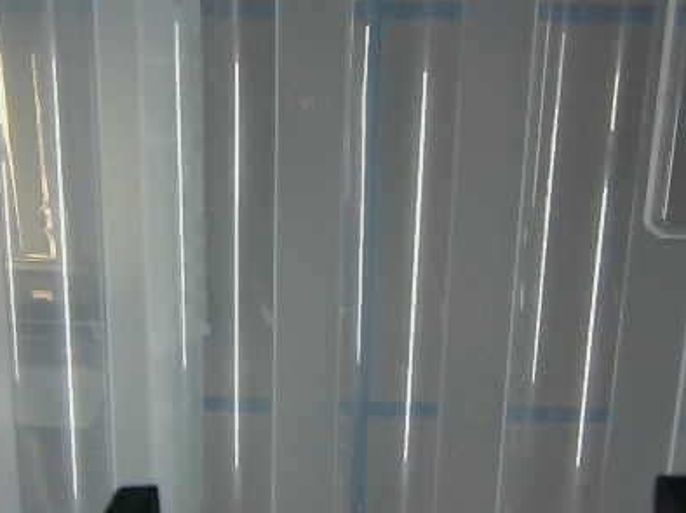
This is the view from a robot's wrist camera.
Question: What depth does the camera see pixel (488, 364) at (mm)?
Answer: About 497 millimeters.

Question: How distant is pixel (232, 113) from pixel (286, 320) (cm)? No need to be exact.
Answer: About 13 centimeters.

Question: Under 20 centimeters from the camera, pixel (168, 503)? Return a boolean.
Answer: False

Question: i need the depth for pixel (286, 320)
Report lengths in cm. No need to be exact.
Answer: About 49 centimeters.

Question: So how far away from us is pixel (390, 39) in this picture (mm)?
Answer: About 440 millimeters.

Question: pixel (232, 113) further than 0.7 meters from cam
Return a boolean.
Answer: False

